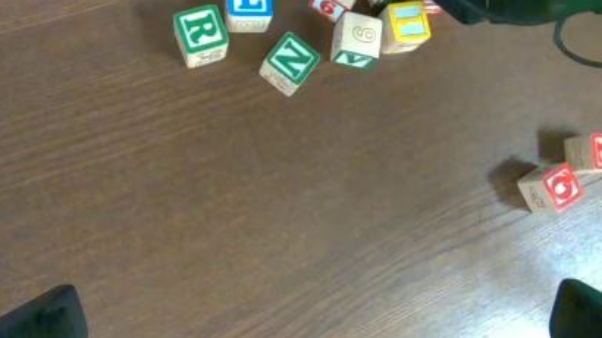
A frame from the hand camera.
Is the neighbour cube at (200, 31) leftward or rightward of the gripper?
Should be left.
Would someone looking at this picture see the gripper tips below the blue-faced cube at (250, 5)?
Yes.
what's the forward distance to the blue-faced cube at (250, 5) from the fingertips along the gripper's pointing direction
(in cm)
Approx. 26.8cm.
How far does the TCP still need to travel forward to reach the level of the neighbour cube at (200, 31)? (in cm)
About 24.9cm.
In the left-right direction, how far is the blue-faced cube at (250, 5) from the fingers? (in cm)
Roughly 4.9cm to the left for the blue-faced cube at (250, 5).
